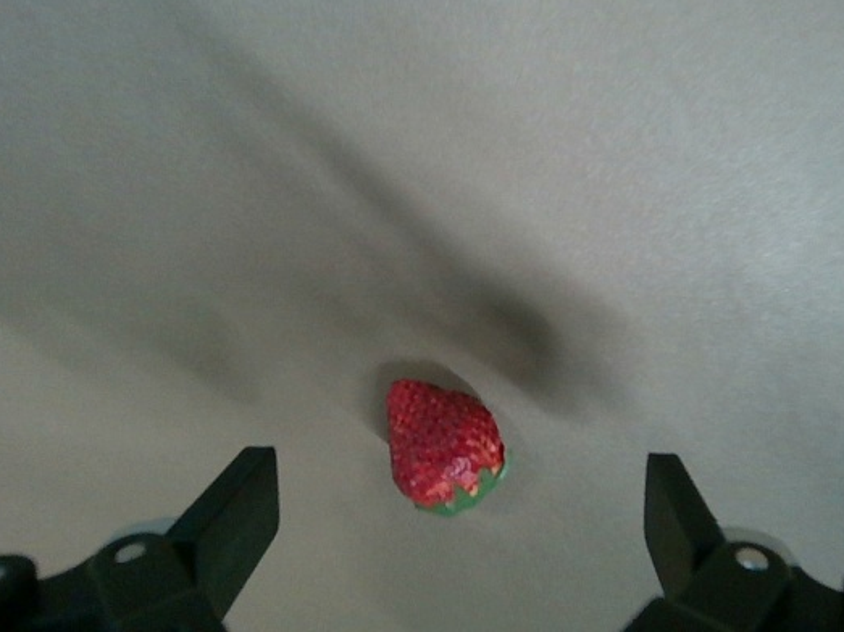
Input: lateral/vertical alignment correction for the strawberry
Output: Jog 0.5 cm to the left and 1.1 cm up.
